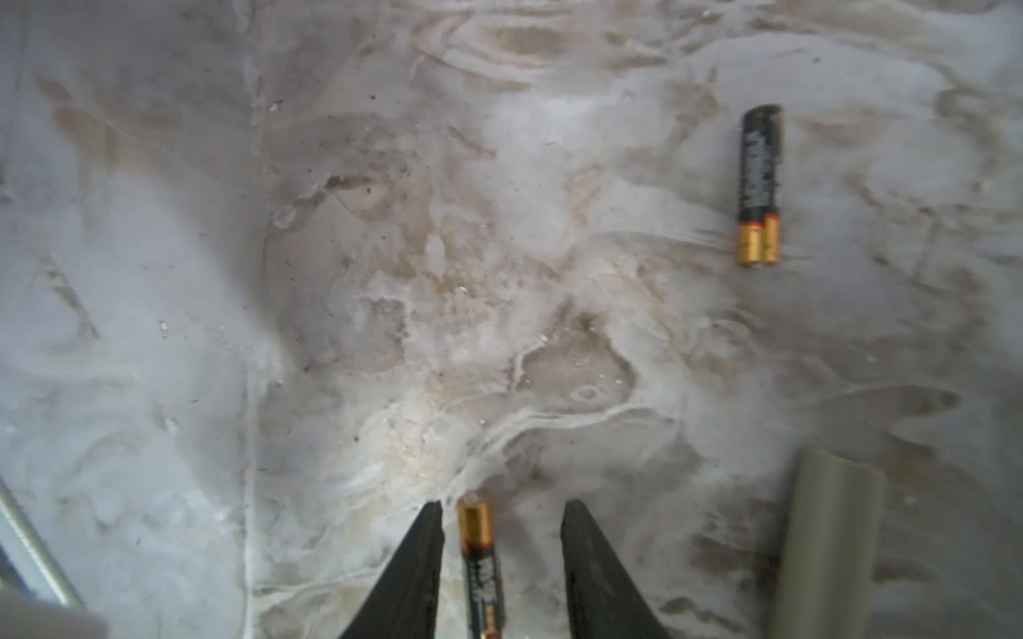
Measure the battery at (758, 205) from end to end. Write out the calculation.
Actual size: about 4.4 cm
Endpoints: (756, 266), (764, 105)
Size in pixels = sqrt((764 - 756)^2 + (266 - 105)^2) = 161 px
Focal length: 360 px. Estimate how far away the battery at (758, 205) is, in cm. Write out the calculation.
Depth = focal length * actual size / size in pixels = 360 * 4.4 / 161 = 9.8 cm
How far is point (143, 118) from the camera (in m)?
0.127
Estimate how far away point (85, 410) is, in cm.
12.6
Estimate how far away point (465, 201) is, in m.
0.118
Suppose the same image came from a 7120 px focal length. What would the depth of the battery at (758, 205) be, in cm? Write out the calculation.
Depth = focal length * actual size / size in pixels = 7120 * 4.4 / 161 = 194.6 cm
